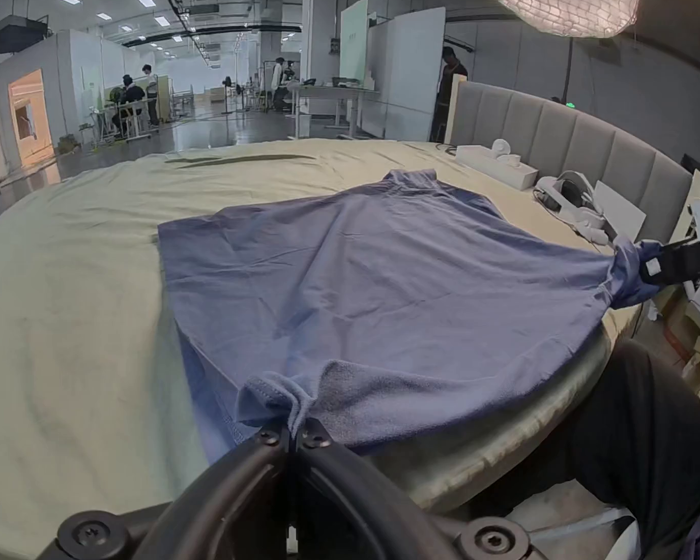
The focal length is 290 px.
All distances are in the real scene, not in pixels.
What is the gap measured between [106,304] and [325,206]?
35.3 cm

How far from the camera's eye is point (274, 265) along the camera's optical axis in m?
0.321

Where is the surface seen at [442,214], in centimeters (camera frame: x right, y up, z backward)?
(17.0, 11.8, -50.6)

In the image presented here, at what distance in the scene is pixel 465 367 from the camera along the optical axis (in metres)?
0.224

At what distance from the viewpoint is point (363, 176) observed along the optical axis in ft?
2.242

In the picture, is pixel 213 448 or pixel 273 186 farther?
pixel 273 186

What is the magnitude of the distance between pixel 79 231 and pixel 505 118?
4.807 ft

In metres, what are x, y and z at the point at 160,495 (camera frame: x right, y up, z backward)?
(-0.117, -0.141, -0.123)

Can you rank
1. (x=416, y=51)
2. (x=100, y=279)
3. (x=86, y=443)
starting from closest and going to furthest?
1. (x=86, y=443)
2. (x=100, y=279)
3. (x=416, y=51)

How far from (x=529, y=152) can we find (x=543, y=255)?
82.5cm

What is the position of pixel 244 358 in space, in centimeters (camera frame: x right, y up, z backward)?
(-8.2, -6.2, -21.0)

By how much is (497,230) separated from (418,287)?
0.865 feet

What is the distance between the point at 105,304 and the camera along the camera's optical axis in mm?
244

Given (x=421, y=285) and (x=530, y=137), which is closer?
(x=421, y=285)

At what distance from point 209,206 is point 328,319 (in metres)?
0.353

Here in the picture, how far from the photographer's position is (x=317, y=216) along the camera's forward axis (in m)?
0.432

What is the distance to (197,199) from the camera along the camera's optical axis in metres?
0.488

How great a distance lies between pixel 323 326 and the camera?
0.238 meters

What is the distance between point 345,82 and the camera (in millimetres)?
3269

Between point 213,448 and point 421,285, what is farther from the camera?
point 421,285

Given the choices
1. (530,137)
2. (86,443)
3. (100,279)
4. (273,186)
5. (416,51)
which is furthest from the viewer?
(416,51)

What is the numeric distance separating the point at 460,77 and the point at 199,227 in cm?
144.8

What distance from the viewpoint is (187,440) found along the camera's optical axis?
16.0 centimetres
